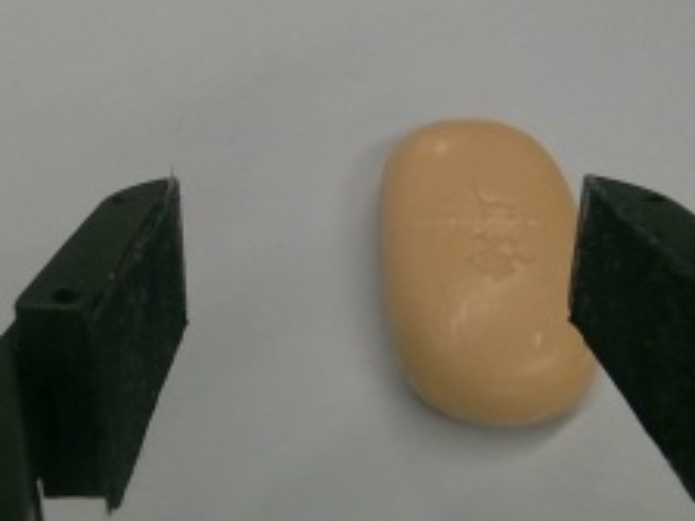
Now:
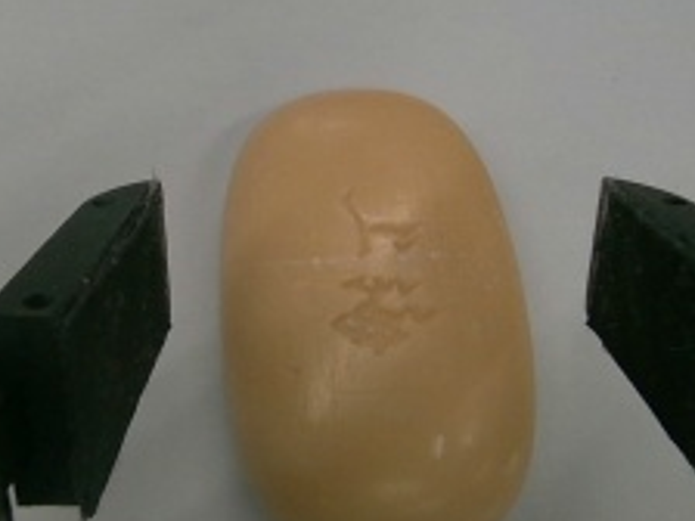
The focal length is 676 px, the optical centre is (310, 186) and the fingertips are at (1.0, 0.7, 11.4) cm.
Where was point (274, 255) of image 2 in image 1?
[422, 217]
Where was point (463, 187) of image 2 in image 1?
[548, 183]
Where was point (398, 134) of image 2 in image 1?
[503, 147]
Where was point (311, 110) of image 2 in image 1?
[440, 130]
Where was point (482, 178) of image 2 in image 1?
[559, 179]
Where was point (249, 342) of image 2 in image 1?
[405, 270]
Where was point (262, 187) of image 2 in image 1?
[410, 175]
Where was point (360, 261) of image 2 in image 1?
[482, 223]
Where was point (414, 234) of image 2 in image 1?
[517, 209]
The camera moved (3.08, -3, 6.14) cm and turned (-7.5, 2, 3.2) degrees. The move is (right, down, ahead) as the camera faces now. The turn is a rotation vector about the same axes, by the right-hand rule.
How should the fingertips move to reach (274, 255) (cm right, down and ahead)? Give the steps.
Match in image 1: (422, 217)
Lens distortion: small
Without the rotation = (422, 217) rotated by (7.5, -2, -3.2) degrees = (397, 123)
Parallax in y = 123 - 255 = -132 px
Pixels from centre = 123 - 186 = -63 px
Depth = (focal length * move down - pixels from centre * move ahead) / parallax = (676 * (-3) - (-63) * 6.14) / (-132) = (-2028 - (-386.82)) / (-132) = -1641.18 / (-132) = 12.4 cm
Right of the camera = (x - centre x) * depth / focal length = (274 - 310) * 12.4 / 676 = -0.7 cm
Down from the camera = (y - centre y) * depth / focal length = (255 - 186) * 12.4 / 676 = 1.3 cm
From the fingertips = (right, down, depth) - fingertips = (-0.7, 1.3, 12.4) - (1.0, 0.7, 11.4) = (-1.7, 0.6, 1.0) cm
Would the fingertips close on that exact spot? maybe
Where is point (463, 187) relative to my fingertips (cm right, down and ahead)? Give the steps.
Match in image 1: (548, 183)
Lens distortion: small
Without the rotation = (548, 183) rotated by (7.5, -2, -3.2) degrees = (521, 82)
Parallax in y = 82 - 187 = -105 px
Pixels from centre = 82 - 186 = -104 px
Depth = (focal length * move down - pixels from centre * move ahead) / parallax = (676 * (-3) - (-104) * 6.14) / (-105) = (-2028 - (-638.56)) / (-105) = -1389.44 / (-105) = 13.2 cm
Right of the camera = (x - centre x) * depth / focal length = (463 - 310) * 13.2 / 676 = 3.0 cm
Down from the camera = (y - centre y) * depth / focal length = (187 - 186) * 13.2 / 676 = 0.0 cm
From the fingertips = (right, down, depth) - fingertips = (3.0, 0.0, 13.2) - (1.0, 0.7, 11.4) = (2.0, -0.7, 1.8) cm
Would the fingertips close on that exact spot? no
